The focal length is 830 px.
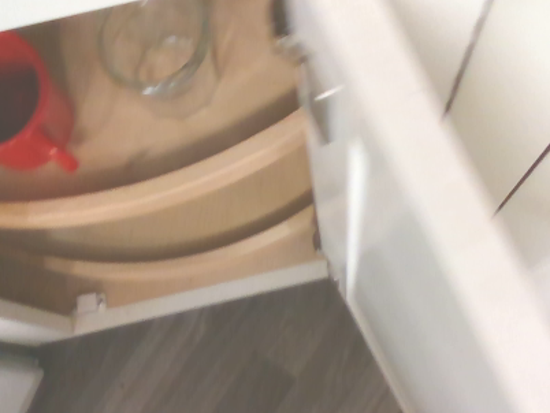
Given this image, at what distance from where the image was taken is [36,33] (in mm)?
639

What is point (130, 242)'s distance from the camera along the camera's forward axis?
968 mm

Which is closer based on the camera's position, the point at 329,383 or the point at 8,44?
the point at 8,44

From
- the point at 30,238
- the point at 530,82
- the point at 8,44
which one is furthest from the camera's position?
the point at 30,238

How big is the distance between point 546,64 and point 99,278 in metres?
0.715

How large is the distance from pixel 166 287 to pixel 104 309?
0.259 ft

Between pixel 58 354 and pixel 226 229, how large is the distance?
0.978 ft

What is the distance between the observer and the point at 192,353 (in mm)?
1055

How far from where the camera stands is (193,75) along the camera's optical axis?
1.933ft

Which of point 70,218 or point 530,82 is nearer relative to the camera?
point 530,82

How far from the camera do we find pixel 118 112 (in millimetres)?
666

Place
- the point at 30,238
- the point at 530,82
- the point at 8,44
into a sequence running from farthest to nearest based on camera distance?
the point at 30,238, the point at 8,44, the point at 530,82

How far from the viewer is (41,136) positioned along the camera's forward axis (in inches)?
23.69

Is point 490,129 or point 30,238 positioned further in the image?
point 30,238

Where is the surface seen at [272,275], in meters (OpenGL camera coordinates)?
(-0.003, -0.087, -1.032)

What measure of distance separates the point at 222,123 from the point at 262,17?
0.290 feet

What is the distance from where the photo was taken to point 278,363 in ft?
3.426

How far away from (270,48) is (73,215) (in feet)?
0.659

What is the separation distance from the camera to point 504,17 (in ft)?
1.198

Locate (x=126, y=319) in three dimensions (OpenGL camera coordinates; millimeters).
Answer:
(-184, -140, -1022)

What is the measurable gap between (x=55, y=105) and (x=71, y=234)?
0.367 m

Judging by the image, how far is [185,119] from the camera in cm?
66.7

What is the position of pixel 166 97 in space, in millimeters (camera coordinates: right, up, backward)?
(-79, 79, -613)
